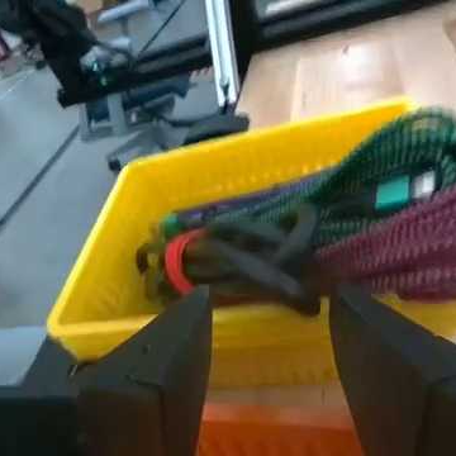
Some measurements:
how far is the hand from the yellow basket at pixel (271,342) at the finger tips
[m] No need to be exact. Answer in a sentence.
Answer: Distance is 0.03 metres.
